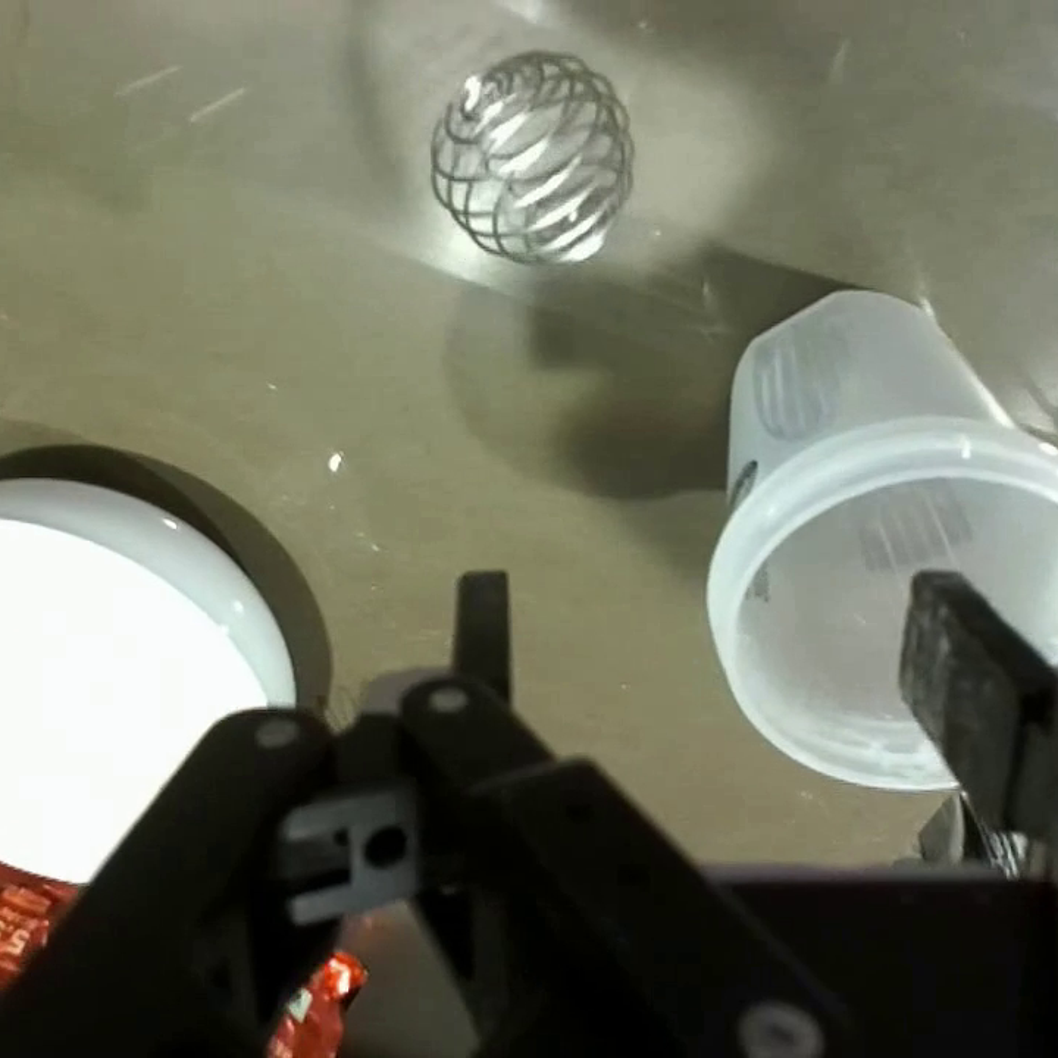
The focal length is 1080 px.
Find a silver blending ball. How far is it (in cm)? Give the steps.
Position in the image: (535, 152)
Opposite edges: (432, 157), (632, 157)
Span in pixels = 632 - 432 = 200 px
True span ≈ 6.0 cm
Depth = focal length * true span / span in pixels = 1080 * 6.0 / 200 = 32.4 cm
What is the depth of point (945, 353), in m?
0.301
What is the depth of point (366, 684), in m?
0.437
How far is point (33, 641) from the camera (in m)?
0.358
